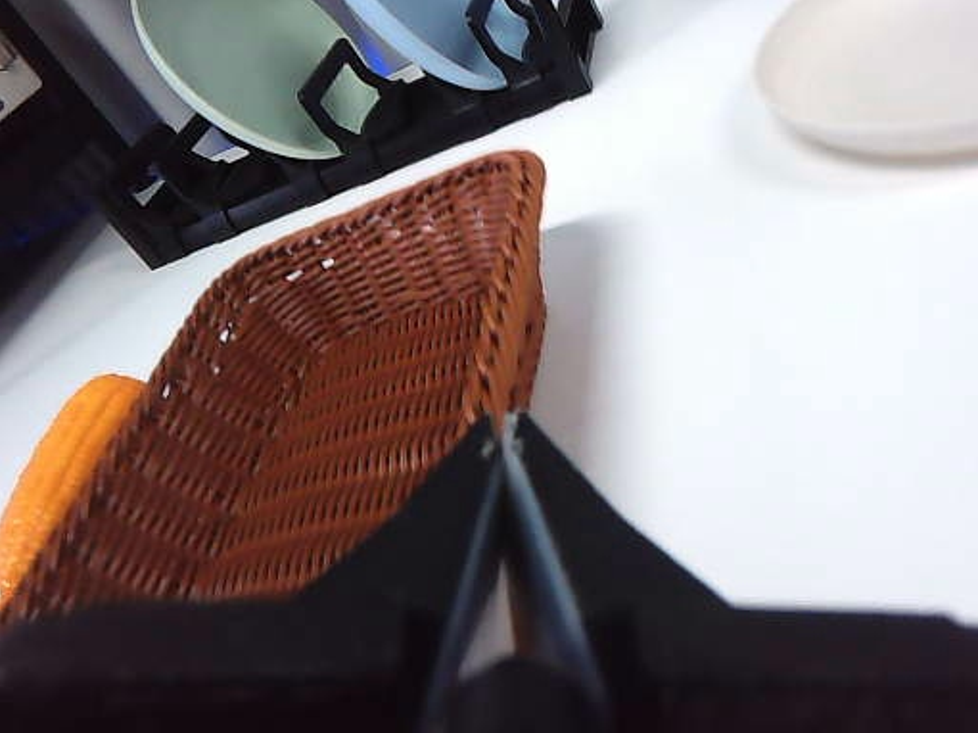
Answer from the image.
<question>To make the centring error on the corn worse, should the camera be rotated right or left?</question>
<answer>right</answer>
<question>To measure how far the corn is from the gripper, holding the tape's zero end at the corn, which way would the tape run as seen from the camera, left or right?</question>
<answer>right</answer>
